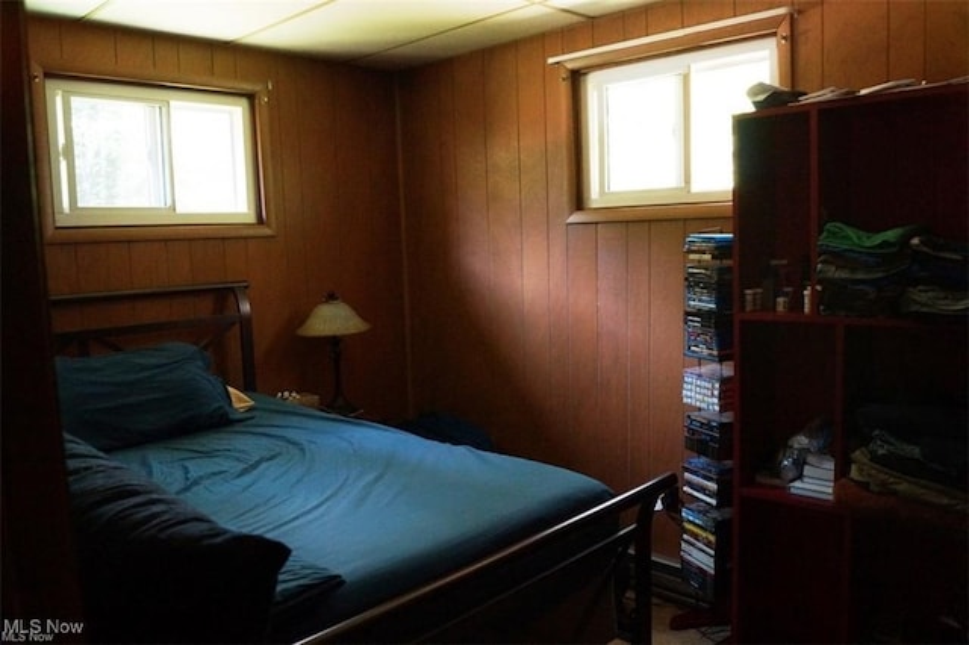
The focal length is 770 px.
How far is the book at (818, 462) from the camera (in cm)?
236.3
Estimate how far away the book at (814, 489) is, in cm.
235.0
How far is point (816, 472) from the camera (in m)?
2.35
